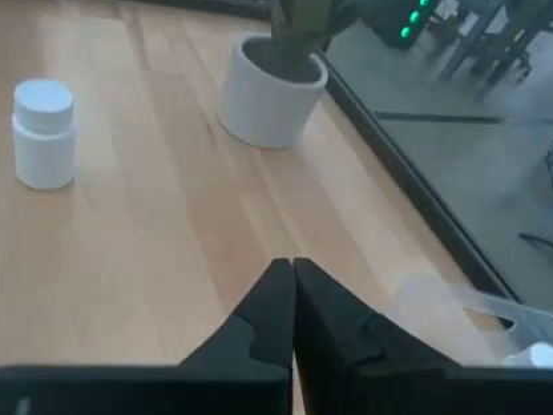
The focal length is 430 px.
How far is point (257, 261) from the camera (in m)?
0.330
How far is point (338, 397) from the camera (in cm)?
6.4
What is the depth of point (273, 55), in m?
0.407
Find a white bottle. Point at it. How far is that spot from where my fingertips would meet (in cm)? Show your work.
Where the fingertips would meet: pixel (290, 287), depth ≈ 10.9 cm
White bottle: pixel (44, 101), depth ≈ 27.2 cm
Forward = object depth - fingertip depth = 27.2 - 10.9 = 16.3 cm
Right of the fingertips ≈ -14.1 cm
Down from the fingertips ≈ -9.0 cm
Total distance = sqrt(forward^2 + right^2 + down^2) = sqrt(16.3^2 + (-14.1)^2 + (-9.0)^2) = 23.4 cm
